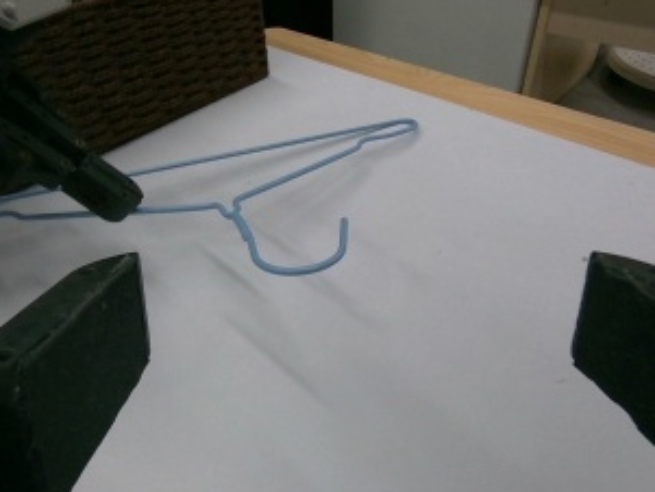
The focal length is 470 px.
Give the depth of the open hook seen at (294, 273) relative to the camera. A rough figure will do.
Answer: I'd say 12 inches.
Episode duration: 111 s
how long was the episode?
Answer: The episode lasted 111 s.
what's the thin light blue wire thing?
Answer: a clothes hanger
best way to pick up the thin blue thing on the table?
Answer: Pinch the wire gently, don't bend it
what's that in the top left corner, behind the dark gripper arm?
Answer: It's a dark brown woven basket.
